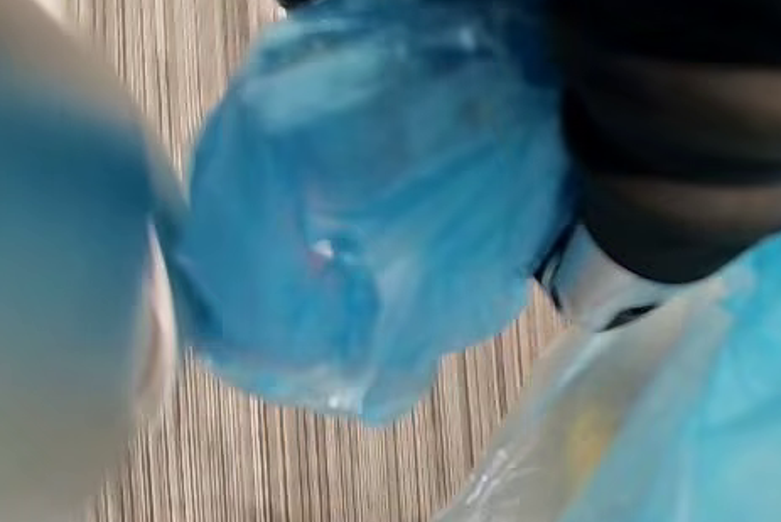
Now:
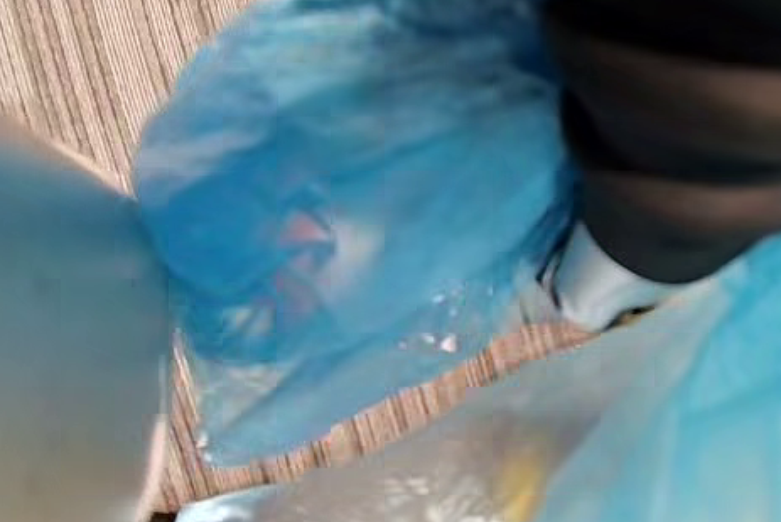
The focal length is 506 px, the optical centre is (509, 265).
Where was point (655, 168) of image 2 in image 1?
on the gripper
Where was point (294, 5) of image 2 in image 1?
moved
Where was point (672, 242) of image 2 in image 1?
on the gripper
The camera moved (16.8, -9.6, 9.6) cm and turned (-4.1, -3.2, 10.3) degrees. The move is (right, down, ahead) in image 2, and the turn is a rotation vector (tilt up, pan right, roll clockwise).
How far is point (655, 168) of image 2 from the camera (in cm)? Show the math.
Match in image 1: it moves with the camera, so can't triangulate
Estimated depth ≈ 6.2 cm
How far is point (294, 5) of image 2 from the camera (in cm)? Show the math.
Match in image 1: it moved, so can't triangulate
Estimated depth ≈ 7.8 cm
